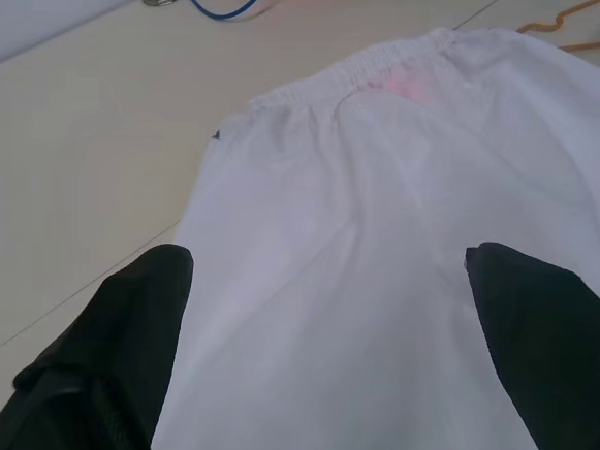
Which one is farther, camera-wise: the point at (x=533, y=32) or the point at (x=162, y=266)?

I'd go with the point at (x=533, y=32).

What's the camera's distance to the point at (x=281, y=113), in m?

Estimated at 0.365 meters.

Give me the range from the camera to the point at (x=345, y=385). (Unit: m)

I'd say 0.224 meters.

